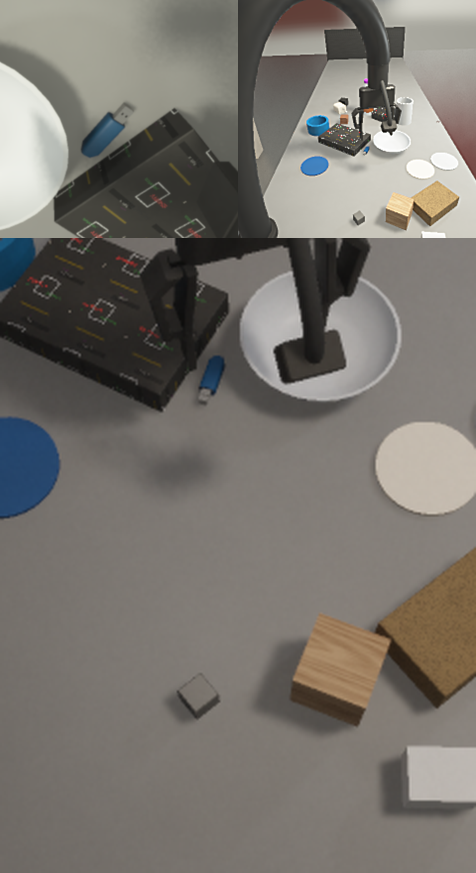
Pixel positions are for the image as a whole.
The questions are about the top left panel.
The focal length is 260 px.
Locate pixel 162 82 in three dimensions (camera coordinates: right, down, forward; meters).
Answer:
(0.028, -0.024, 0.182)

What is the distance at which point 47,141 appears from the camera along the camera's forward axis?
162 mm

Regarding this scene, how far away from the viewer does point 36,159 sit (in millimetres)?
173

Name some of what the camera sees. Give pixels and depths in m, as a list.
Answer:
- box (149, 206): 0.202 m
- plug (106, 131): 0.177 m

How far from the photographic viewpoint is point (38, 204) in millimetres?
168

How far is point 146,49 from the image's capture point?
16.7 centimetres

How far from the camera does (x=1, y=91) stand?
148mm

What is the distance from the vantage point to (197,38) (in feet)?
0.565

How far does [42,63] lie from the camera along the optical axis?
153 millimetres

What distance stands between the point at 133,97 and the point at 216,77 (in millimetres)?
57

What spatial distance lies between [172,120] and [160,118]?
1.1cm

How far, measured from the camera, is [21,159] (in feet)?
0.580

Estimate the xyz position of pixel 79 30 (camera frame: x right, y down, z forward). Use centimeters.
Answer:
(-2.3, -5.2, 14.9)

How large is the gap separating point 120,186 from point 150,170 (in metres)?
0.023
